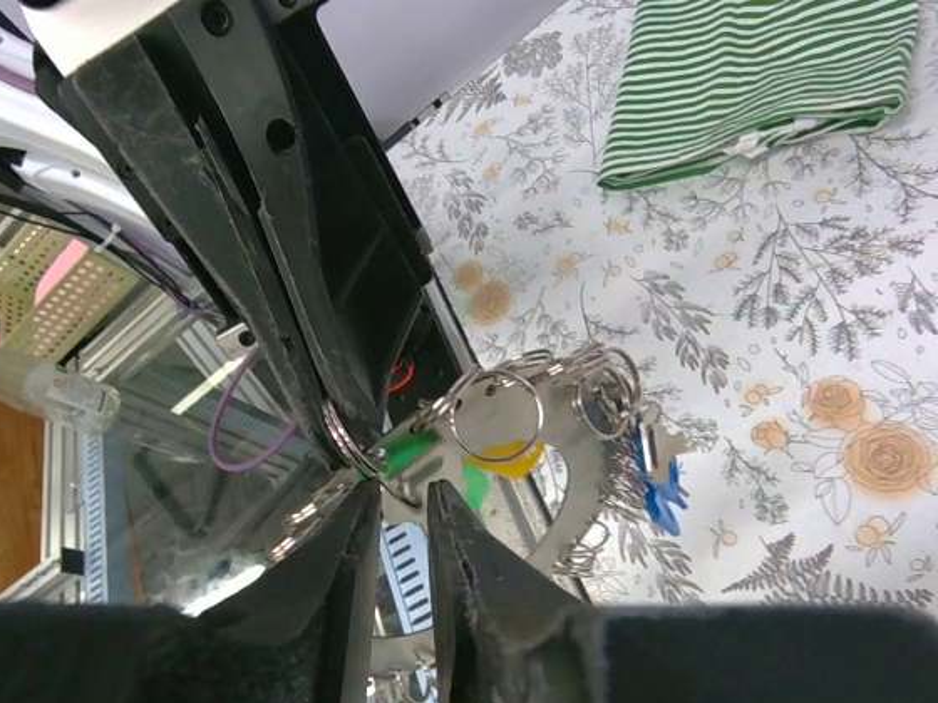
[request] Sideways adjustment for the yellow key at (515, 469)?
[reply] 0.028 meters right.
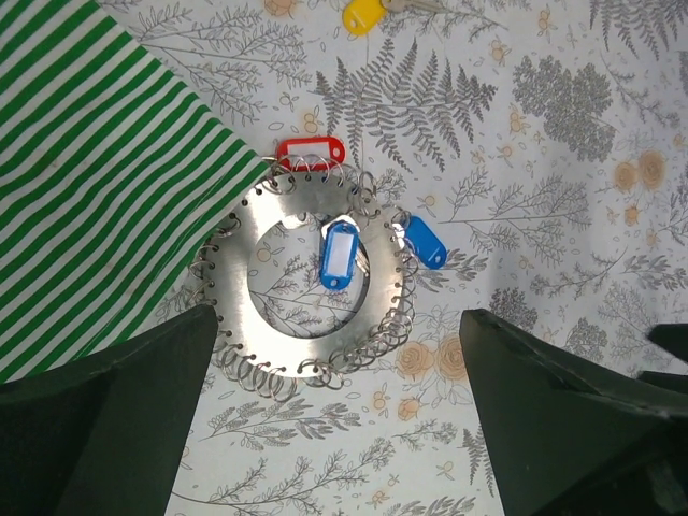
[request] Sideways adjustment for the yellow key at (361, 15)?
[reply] 0.015 meters right.
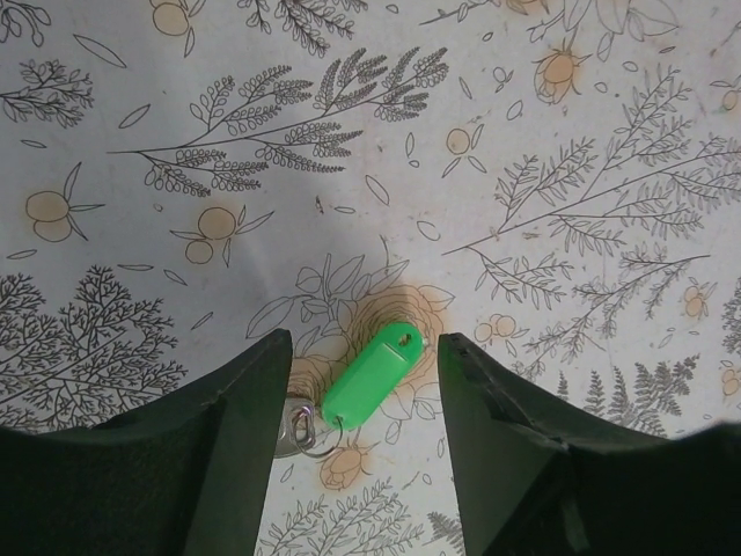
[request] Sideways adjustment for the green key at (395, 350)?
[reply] 0.012 meters right.
